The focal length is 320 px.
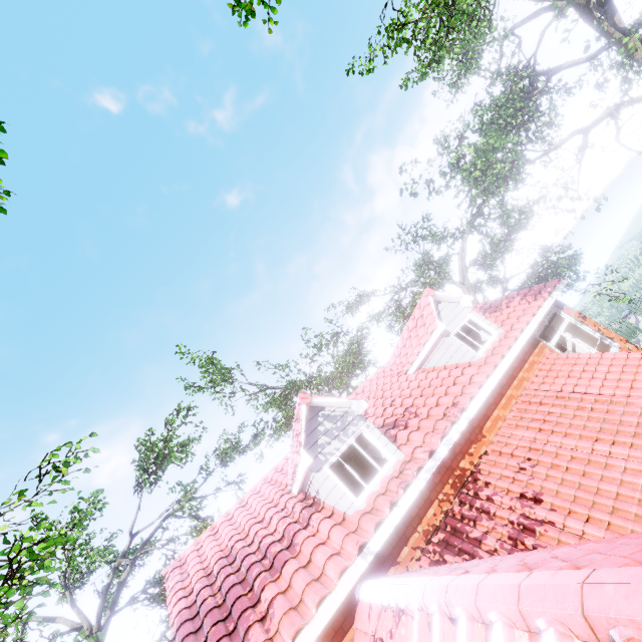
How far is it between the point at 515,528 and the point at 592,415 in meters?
3.48

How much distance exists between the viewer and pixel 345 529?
666 centimetres

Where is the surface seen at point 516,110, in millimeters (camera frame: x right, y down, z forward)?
(8101, -8726, 13328)

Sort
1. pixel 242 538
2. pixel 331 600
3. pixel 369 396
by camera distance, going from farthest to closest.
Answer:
1. pixel 369 396
2. pixel 242 538
3. pixel 331 600

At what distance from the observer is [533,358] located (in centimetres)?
1039

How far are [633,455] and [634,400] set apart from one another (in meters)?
1.72

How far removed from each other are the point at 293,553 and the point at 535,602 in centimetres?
631

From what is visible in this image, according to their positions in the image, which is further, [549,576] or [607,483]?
[607,483]

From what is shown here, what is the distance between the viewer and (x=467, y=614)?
267 cm

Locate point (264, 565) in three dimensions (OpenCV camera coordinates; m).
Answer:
(-1.27, 5.49, 7.21)

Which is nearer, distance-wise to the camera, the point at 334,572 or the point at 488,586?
the point at 488,586

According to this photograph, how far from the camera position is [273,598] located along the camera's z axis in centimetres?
607

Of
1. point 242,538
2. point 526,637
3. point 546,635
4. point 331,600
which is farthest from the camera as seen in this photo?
point 242,538

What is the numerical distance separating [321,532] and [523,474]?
15.3 ft

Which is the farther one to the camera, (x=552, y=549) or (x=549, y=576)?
(x=552, y=549)

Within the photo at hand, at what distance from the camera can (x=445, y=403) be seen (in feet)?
29.2

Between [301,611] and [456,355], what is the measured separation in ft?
25.9

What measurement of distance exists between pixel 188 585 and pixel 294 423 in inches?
192

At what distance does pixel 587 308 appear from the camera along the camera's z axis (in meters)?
38.2

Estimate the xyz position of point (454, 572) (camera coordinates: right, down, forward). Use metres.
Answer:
(1.58, 2.96, 3.78)

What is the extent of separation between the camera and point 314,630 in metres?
5.27

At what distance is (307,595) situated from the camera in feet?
18.7

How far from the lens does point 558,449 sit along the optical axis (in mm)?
7281
